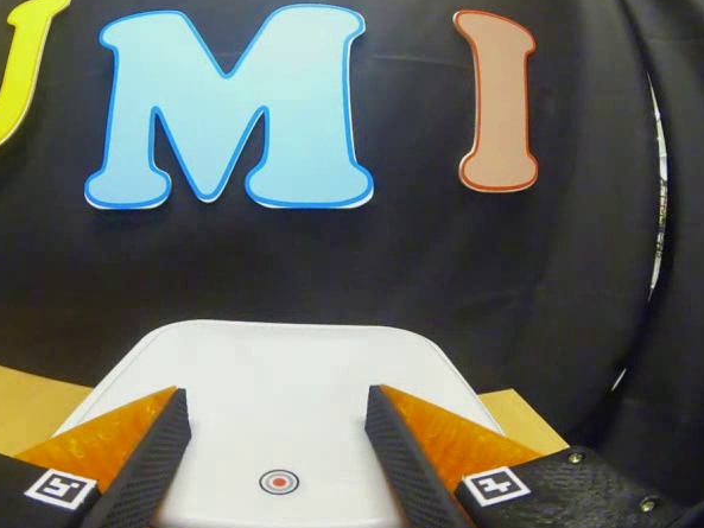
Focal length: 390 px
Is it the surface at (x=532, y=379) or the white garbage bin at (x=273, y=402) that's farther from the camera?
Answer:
The surface at (x=532, y=379).
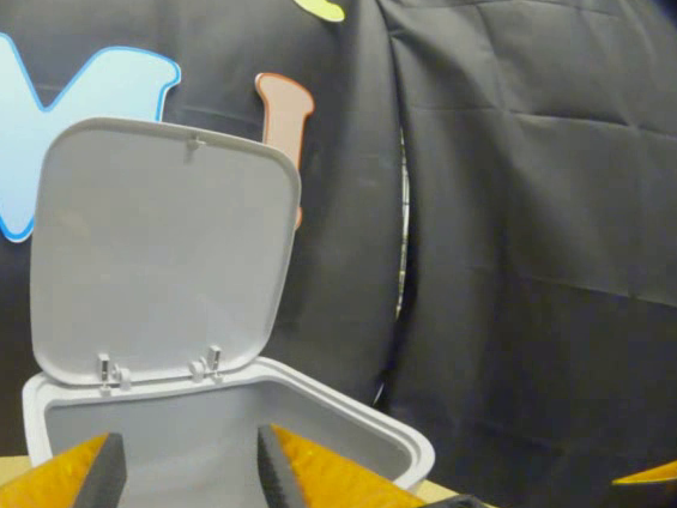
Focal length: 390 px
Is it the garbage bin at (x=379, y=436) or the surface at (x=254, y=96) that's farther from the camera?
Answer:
The surface at (x=254, y=96).
